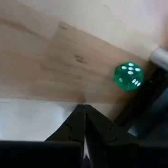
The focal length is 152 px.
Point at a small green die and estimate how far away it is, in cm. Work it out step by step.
Location: (129, 76)
Opposite edges: (118, 65), (138, 86)
Size in pixels = sqrt((138 - 118)^2 + (86 - 65)^2) = 29 px
Actual size: about 2.0 cm
Distance = focal length * actual size / size in pixels = 152 * 2.0 / 29 = 10.5 cm
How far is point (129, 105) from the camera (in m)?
0.138
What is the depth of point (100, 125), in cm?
7.2
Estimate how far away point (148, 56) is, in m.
0.110
